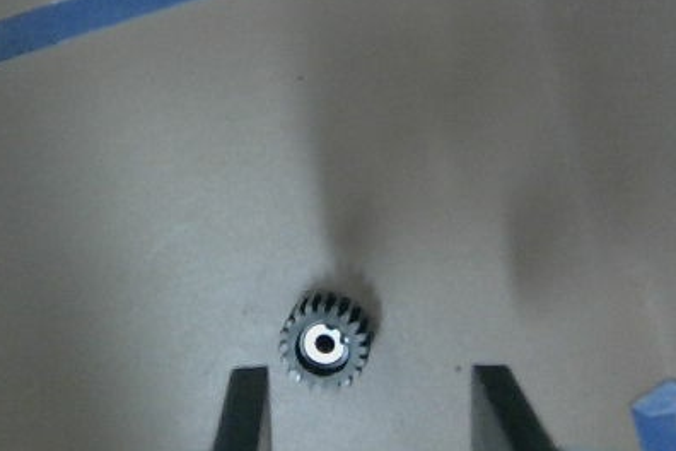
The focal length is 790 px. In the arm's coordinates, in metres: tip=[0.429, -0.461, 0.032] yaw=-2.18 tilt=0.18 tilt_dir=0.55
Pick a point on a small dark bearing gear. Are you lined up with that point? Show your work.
Small dark bearing gear: pixel (328, 330)
Going straight down, the gripper lands at: (383, 361)
Error right in the picture ≈ -0.013 m
Error up in the picture ≈ 0.009 m
Picture right, in the arm's axes = (cos(yaw), sin(yaw)) = (cos(-2.18), sin(-2.18)) = (-0.572, -0.820)
Picture up, in the arm's axes = (-sin(yaw), cos(yaw)) = (0.820, -0.572)
Move = error right · picture right + error up · picture up = -0.013 · (-0.572, -0.820) + 0.009 · (0.820, -0.572) = (0.015, 0.006) m
Goal = tip + move = (0.429, -0.461) + (0.015, 0.006) = (0.444, -0.455) m
Distance to move = √(0.015² + 0.006²) = 0.016 m
Lined up (within 0.02 m)? 0.016 < 0.02, so yes
